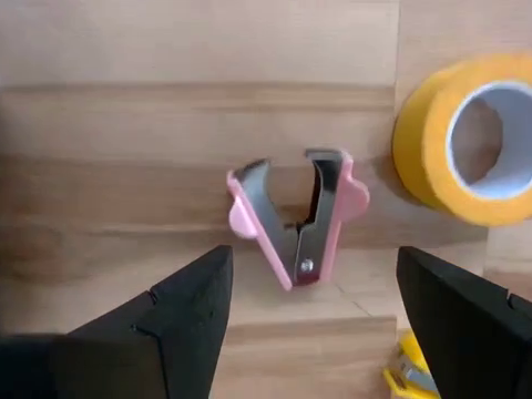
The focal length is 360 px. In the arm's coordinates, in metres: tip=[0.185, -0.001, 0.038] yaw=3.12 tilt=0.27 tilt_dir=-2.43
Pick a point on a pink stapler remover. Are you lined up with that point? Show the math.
Pink stapler remover: pixel (315, 238)
Where the gripper would land: (294, 241)
Error right in the image ~ 0.008 m
Error up in the image ~ 0.001 m
Image right, in the arm's axes = (cos(yaw), sin(yaw)) = (cos(3.12), sin(3.12)) = (-1.000, 0.022)
Image up, in the arm's axes = (-sin(yaw), cos(yaw)) = (-0.022, -1.000)
Move = error right * image right + error up * image up = 0.008 * (-1.000, 0.022) + 0.001 * (-0.022, -1.000) = (-0.008, -0.001) m
Target = tip + move = (0.185, -0.001) + (-0.008, -0.001) = (0.177, -0.002) m
Distance to move = sqrt((-0.008)**2 + (-0.001)**2) = 0.008 m
Lined up (within 0.02 m)? 0.008 < 0.02, so yes
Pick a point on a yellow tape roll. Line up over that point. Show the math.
Yellow tape roll: pixel (490, 140)
Where the gripper would land: (294, 241)
Error right in the image ~ 0.091 m
Error up in the image ~ 0.038 m
Image right, in the arm's axes = (cos(yaw), sin(yaw)) = (cos(3.12), sin(3.12)) = (-1.000, 0.022)
Image up, in the arm's axes = (-sin(yaw), cos(yaw)) = (-0.022, -1.000)
Move = error right * image right + error up * image up = 0.091 * (-1.000, 0.022) + 0.038 * (-0.022, -1.000) = (-0.092, -0.036) m
Target = tip + move = (0.185, -0.001) + (-0.092, -0.036) = (0.093, -0.037) m
Distance to move = sqrt((-0.092)**2 + (-0.036)**2) = 0.099 m
Lined up to begin with (within 0.02 m)? 0.099 >= 0.02, so no
